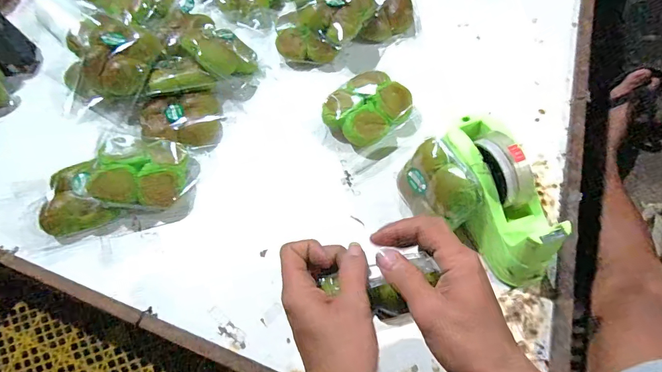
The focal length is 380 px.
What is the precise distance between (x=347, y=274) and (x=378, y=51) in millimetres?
488

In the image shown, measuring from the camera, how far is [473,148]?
445mm

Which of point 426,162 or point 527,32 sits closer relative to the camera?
point 426,162

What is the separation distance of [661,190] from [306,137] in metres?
0.718

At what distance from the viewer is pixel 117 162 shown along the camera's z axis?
50.4 cm

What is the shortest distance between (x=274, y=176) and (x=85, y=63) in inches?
14.60

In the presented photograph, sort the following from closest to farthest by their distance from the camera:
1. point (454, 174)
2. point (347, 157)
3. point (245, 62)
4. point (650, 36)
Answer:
1. point (454, 174)
2. point (347, 157)
3. point (245, 62)
4. point (650, 36)

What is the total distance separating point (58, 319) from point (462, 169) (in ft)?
2.704

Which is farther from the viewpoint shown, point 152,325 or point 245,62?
point 245,62

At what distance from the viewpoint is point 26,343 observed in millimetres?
737

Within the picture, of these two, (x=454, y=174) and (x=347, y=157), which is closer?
(x=454, y=174)

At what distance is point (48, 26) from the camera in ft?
2.051

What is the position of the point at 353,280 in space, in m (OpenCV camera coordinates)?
(0.017, 0.072, 0.292)

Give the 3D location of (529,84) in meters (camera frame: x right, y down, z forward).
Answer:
(0.324, -0.167, 0.622)

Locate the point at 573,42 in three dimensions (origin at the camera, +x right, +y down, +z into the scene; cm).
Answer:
(40.8, -24.4, 64.0)

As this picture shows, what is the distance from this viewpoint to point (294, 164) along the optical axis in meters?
0.573

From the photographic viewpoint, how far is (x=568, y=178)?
524 millimetres

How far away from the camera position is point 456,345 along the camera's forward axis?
0.259m

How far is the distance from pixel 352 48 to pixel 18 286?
0.810m

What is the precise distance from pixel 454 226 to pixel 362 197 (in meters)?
0.136

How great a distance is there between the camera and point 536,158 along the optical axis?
560 mm

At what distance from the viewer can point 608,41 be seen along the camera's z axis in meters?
1.101

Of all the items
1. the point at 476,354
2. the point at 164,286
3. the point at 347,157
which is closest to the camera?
the point at 476,354
